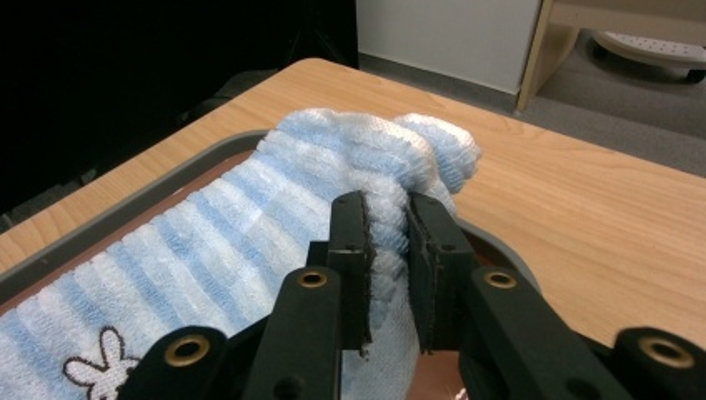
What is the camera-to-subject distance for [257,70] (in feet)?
5.05

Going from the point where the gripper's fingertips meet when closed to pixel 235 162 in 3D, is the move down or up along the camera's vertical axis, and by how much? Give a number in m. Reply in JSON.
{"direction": "up", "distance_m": 0.032}

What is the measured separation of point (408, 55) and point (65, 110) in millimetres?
1192

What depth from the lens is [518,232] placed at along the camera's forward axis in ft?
0.84

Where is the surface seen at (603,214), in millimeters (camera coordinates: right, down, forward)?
(182, 9, 259)

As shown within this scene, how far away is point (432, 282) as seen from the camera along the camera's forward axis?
0.08m

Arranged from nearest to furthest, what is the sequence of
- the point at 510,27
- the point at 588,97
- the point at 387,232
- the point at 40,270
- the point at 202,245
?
the point at 387,232, the point at 202,245, the point at 40,270, the point at 510,27, the point at 588,97

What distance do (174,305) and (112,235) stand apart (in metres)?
0.10

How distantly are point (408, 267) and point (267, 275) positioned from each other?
0.05 meters

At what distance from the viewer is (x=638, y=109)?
1.25 m

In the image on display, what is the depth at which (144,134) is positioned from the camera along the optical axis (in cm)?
131.5

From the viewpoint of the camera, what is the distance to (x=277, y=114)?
394 millimetres

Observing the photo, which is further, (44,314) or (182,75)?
(182,75)

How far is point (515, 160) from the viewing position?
305mm

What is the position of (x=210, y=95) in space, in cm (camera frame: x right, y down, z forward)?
(-56.1, -41.9, 143.6)

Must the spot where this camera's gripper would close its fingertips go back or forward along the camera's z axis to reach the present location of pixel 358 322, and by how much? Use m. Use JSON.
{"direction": "back", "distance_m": 0.036}

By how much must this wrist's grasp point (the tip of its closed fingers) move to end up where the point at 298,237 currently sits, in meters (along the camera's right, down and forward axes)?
(-0.027, 0.004, 0.011)

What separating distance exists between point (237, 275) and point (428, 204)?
66mm

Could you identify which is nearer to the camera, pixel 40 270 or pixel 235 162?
pixel 40 270

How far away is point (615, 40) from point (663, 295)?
5.308 feet

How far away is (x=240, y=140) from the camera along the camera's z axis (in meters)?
0.21

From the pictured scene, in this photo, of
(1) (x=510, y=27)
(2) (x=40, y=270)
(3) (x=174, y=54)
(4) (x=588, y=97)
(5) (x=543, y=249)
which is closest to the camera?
(2) (x=40, y=270)

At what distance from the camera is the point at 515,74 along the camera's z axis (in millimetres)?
1246

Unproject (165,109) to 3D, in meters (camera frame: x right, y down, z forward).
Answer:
(-0.688, -0.340, 1.331)

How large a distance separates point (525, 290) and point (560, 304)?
0.18 meters

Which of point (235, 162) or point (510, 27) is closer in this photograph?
point (235, 162)

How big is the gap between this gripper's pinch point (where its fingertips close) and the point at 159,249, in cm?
7.9
